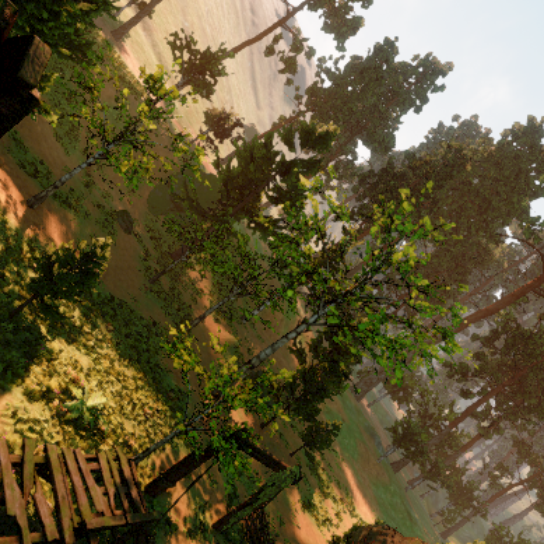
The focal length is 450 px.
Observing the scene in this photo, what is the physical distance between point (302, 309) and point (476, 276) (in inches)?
1299

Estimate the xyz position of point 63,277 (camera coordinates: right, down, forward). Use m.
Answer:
(-5.63, 0.13, 12.05)

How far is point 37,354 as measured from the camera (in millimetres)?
12632

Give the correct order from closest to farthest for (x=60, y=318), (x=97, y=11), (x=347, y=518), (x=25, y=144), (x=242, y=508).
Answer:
(x=60, y=318) → (x=242, y=508) → (x=97, y=11) → (x=25, y=144) → (x=347, y=518)

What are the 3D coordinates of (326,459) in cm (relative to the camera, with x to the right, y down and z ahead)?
(400, 1371, 3354)

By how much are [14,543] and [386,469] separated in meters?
43.4

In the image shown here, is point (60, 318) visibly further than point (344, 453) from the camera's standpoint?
No

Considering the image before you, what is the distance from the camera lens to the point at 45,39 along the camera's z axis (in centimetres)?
1133

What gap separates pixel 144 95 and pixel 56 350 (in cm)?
2693

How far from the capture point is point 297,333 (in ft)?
74.0

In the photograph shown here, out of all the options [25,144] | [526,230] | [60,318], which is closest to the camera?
[60,318]

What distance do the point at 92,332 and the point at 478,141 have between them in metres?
54.7

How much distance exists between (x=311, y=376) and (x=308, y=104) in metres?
34.0

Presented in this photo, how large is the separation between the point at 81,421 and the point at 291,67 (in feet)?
132

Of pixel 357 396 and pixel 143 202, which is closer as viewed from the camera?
pixel 143 202

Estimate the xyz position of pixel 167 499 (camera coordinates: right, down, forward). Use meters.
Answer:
(-3.36, 7.26, 14.58)

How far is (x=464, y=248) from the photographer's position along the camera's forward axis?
180 ft

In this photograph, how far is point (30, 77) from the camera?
9.69 feet

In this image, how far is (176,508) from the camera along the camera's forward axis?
581 inches

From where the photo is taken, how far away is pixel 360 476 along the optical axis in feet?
126

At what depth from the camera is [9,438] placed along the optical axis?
9.98m

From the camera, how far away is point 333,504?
29.0 m

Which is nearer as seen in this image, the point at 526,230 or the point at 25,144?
the point at 25,144
